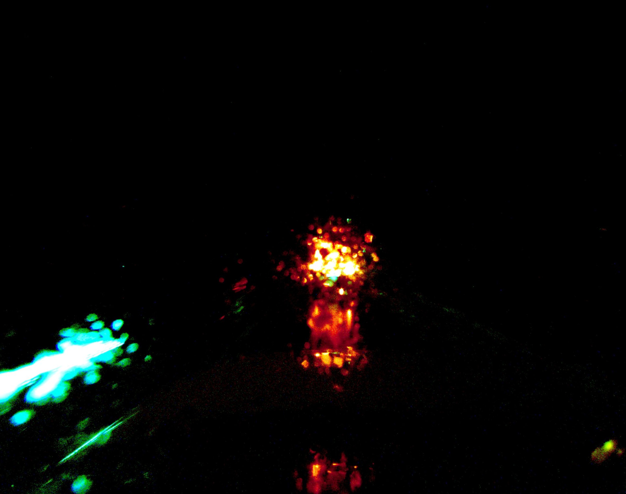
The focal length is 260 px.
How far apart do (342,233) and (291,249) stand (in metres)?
12.9

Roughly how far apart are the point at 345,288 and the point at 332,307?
3.14 feet

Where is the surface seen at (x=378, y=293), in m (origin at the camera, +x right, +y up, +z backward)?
(2.32, -1.64, -9.01)

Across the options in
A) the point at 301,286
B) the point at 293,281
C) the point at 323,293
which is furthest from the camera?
the point at 293,281

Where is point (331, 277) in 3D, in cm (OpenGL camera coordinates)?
(78, -123, -1062)

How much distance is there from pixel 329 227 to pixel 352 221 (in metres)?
5.57

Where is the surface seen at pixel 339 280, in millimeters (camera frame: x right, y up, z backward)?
(1073, -1377, -10591)

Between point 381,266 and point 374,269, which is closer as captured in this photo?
point 381,266

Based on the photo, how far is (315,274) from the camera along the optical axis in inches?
423

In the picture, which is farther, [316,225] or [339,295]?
[316,225]

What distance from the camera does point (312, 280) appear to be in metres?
10.7

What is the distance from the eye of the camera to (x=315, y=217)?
62.7 meters

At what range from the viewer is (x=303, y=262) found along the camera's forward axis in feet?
157

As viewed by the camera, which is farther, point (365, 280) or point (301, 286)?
point (365, 280)

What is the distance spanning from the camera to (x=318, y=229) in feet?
205

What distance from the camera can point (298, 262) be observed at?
47.7 m

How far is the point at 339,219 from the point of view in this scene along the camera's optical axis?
61.4 m

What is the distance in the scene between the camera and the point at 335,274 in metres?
10.6

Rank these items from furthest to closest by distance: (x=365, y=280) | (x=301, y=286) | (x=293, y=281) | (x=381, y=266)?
(x=381, y=266), (x=293, y=281), (x=365, y=280), (x=301, y=286)

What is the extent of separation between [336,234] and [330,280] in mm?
51284

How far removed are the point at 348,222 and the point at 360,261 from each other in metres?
24.2

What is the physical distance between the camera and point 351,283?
1077 cm

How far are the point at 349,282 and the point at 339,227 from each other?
5127 centimetres
